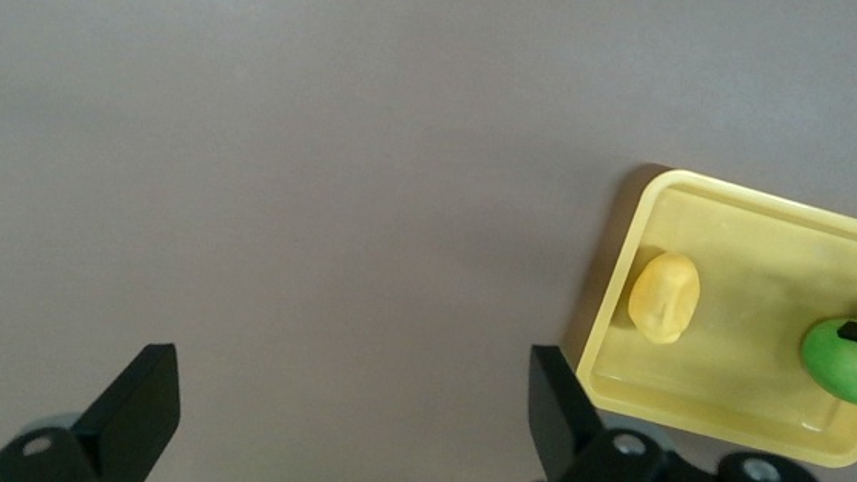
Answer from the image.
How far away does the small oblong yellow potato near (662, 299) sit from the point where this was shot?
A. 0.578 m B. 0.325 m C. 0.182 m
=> A. 0.578 m
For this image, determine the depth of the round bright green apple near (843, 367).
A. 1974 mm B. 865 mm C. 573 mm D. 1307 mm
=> C. 573 mm
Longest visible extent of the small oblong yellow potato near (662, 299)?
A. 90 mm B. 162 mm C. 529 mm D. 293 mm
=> A. 90 mm
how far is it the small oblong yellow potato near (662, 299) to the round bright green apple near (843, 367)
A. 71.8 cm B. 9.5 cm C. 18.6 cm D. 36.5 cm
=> C. 18.6 cm
